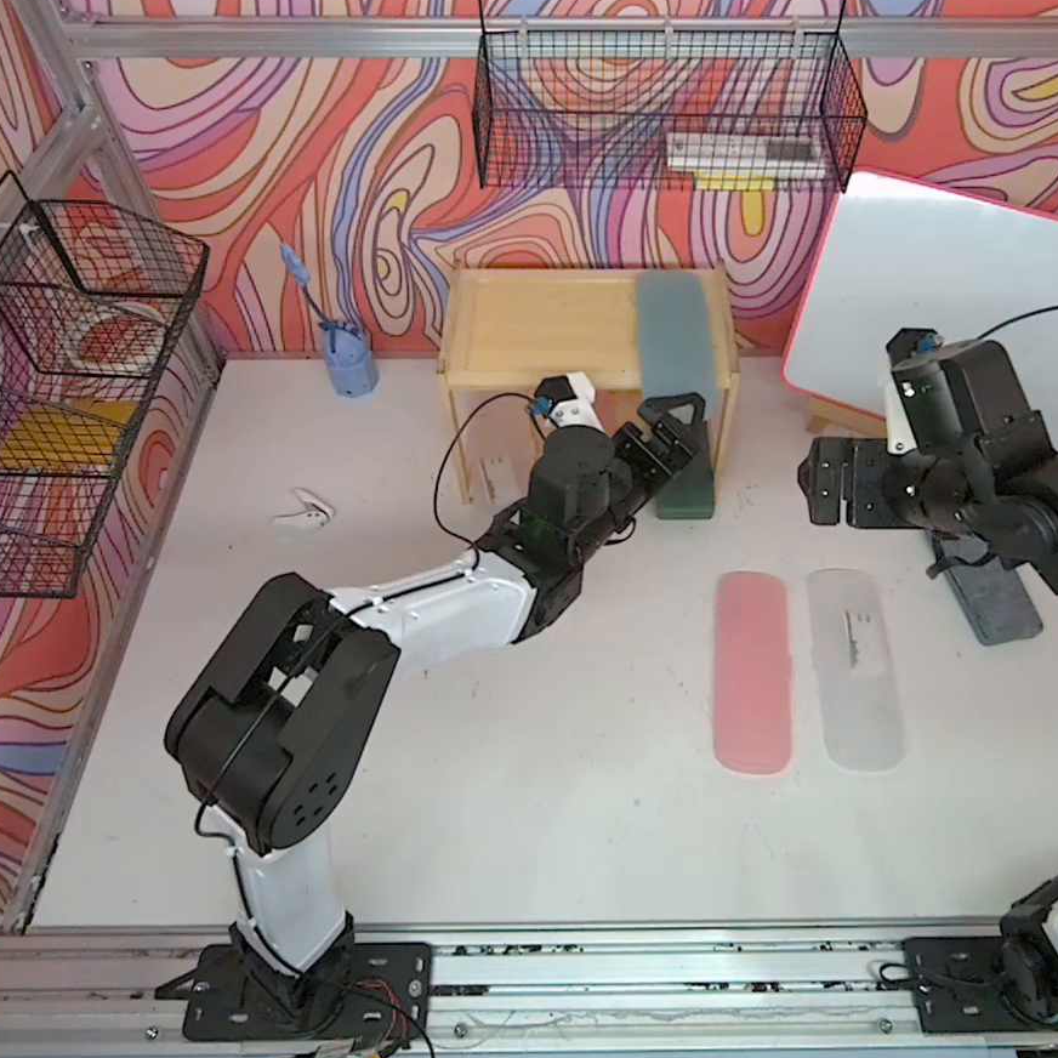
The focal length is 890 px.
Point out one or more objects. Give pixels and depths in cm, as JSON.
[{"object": "clear pencil case top", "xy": [858, 688], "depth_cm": 92.4}, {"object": "yellow item in basket", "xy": [69, 439], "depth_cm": 73.2}, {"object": "blue pen cup", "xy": [351, 351], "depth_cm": 113.0}]
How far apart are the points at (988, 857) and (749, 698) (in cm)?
25.8
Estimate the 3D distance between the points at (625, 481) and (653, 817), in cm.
33.0
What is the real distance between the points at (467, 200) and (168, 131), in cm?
34.3
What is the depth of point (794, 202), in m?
1.097
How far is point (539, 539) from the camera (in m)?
0.724
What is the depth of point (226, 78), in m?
0.960
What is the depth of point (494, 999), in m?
0.763
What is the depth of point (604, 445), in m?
0.706
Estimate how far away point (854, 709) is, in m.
0.915
